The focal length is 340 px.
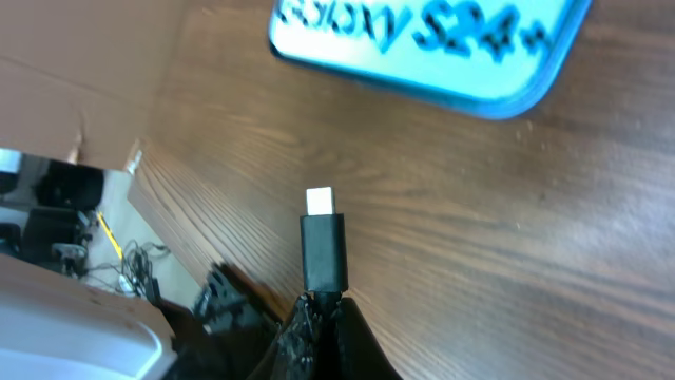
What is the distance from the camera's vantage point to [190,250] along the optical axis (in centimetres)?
55.4

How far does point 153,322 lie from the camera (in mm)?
253

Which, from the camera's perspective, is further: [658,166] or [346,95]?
[346,95]

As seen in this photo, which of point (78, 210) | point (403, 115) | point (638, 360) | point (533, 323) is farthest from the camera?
point (78, 210)

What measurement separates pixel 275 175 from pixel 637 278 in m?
0.367

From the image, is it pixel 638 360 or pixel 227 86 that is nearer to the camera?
pixel 638 360

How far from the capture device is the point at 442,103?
1.042ft

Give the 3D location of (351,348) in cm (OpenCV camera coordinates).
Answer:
(0.3, 3.0, 6.4)

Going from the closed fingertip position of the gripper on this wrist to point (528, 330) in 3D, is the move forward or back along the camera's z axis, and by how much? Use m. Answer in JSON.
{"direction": "forward", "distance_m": 0.153}

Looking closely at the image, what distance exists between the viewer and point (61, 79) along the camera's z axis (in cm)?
66.3

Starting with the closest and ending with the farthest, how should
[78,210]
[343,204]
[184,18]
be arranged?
1. [343,204]
2. [184,18]
3. [78,210]

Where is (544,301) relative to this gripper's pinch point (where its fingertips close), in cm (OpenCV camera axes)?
(15.2, 4.7, 15.0)

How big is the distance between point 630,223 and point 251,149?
42.4 centimetres

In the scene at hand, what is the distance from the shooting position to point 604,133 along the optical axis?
238mm

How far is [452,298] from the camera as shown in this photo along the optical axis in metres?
0.284

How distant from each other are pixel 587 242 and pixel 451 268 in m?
0.098

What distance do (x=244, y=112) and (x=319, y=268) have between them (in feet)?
1.557

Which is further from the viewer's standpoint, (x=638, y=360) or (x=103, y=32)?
(x=103, y=32)

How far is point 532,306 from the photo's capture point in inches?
9.80

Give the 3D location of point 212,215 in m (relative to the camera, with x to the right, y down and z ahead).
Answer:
(-0.189, 0.043, 0.530)

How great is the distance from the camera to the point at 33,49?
61.9 cm

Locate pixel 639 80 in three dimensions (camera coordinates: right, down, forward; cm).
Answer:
(20.8, -7.3, 23.1)

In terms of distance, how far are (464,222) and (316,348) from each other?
0.825 ft

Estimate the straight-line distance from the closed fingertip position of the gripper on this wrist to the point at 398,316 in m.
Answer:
0.239

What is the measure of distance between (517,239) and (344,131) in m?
0.208

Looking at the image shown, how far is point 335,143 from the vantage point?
39.3 centimetres

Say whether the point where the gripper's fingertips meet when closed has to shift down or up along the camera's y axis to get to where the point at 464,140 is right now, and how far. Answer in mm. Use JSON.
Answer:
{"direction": "up", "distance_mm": 76}
